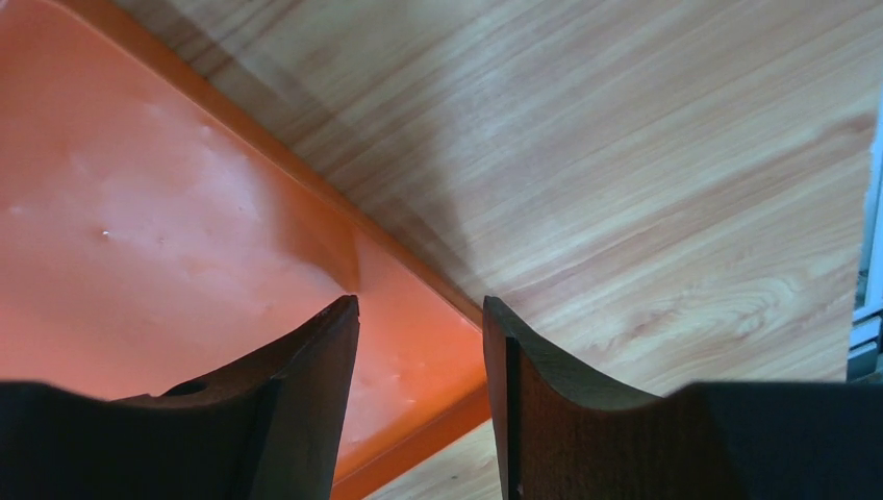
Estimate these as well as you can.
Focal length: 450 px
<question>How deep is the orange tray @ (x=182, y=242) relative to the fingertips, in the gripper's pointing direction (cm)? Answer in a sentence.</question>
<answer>The gripper's remaining advance to be level with the orange tray is 0.8 centimetres.</answer>
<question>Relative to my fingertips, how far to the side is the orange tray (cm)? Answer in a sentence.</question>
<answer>The left/right displacement of the orange tray relative to the tool tip is 7.2 centimetres to the left.</answer>
